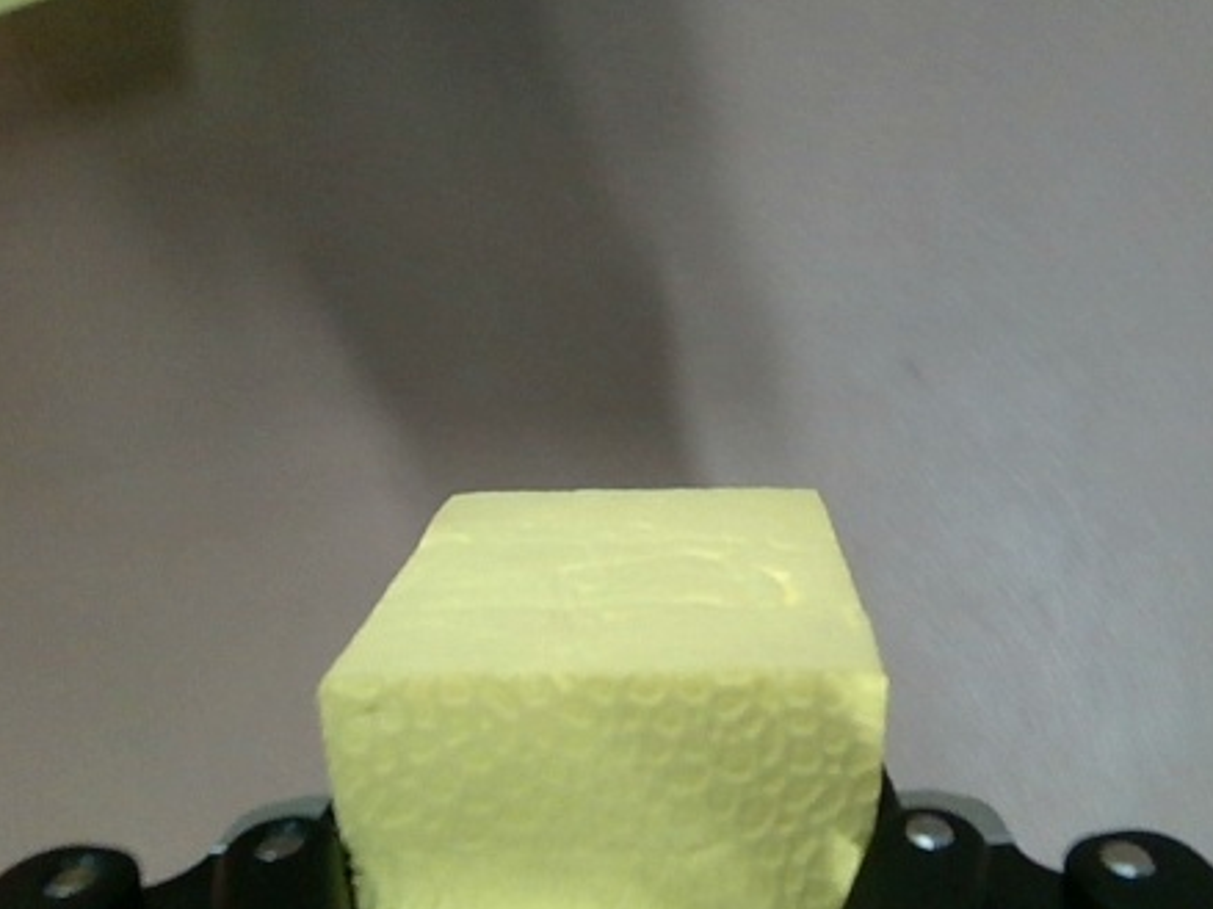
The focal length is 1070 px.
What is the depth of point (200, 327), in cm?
25.2
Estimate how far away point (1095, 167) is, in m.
0.241
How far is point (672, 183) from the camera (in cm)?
24.4
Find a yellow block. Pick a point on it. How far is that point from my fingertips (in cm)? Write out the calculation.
Where the fingertips would meet: at (632, 728), depth ≈ 16.4 cm
Yellow block: at (606, 708), depth ≈ 10.7 cm
Ahead = object depth − fingertip depth = 10.7 − 16.4 = -5.7 cm
Right of the fingertips ≈ 0.1 cm
Down from the fingertips ≈ -2.3 cm
Distance = √(ahead² + right² + down²) = √((-5.7)² + 0.1² + (-2.3)²) = 6.1 cm
